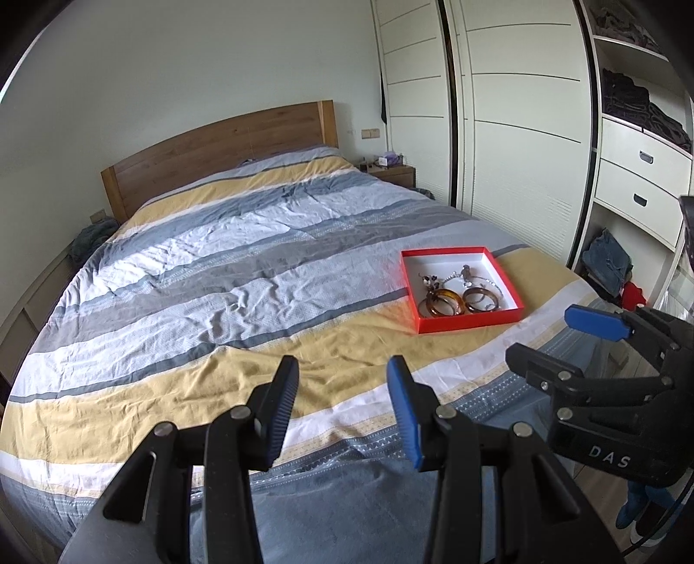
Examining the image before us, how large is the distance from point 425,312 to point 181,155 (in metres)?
1.943

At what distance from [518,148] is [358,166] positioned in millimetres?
1251

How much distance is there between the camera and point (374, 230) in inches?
29.17

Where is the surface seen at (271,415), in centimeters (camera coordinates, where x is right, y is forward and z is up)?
(-2.3, 7.7, -4.0)

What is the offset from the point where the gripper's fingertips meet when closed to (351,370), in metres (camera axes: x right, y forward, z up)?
(0.011, 0.252, -0.081)

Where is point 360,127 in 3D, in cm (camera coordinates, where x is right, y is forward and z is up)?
(14.5, 194.2, 138.8)

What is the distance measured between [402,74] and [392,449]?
7.407 ft

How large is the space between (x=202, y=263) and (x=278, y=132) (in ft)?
4.741

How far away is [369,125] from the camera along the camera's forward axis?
6.410 feet

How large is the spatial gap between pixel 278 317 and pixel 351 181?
99.2 centimetres

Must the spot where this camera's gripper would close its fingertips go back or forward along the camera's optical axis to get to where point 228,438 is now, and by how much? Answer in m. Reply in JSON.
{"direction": "back", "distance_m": 0.067}

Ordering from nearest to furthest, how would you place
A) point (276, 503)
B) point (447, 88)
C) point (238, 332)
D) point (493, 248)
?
point (276, 503) → point (238, 332) → point (493, 248) → point (447, 88)

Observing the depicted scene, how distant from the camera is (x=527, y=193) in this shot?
106.7 cm

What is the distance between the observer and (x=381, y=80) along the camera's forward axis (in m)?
1.746

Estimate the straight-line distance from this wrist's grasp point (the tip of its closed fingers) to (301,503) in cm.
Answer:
18.3

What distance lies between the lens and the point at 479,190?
1401 millimetres

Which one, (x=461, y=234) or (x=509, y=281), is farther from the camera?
(x=461, y=234)

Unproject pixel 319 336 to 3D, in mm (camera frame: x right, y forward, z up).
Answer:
(-40, 450, -76)

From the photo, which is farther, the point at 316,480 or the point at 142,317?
the point at 142,317

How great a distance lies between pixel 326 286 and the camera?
1.819ft

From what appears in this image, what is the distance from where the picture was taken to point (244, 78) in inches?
54.57

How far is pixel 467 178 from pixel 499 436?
1.747 meters

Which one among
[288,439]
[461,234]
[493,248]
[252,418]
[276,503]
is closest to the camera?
[252,418]

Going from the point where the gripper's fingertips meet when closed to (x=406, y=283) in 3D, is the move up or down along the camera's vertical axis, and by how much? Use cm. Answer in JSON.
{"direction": "up", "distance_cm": 5.0}

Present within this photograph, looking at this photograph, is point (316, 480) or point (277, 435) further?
point (316, 480)

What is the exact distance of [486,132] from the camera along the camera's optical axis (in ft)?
3.761

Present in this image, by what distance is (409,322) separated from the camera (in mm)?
457
